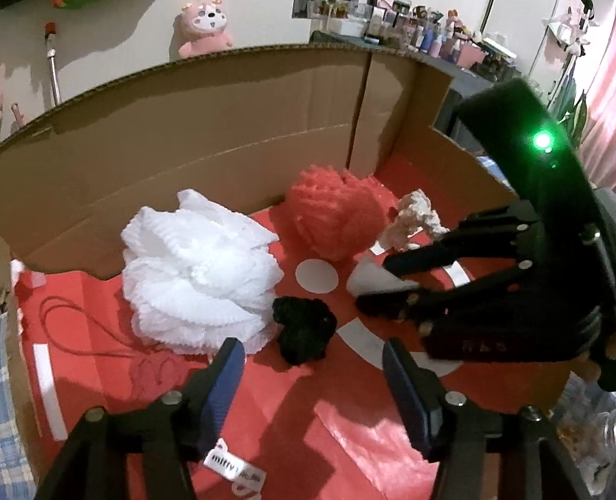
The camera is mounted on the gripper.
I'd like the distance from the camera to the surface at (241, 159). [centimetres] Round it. 19 cm
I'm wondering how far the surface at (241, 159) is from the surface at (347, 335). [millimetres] 143 mm
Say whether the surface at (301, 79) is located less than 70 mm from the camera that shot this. no
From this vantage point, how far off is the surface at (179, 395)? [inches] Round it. 3 in
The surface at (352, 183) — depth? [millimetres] 196 mm
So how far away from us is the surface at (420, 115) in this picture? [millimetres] 240 mm
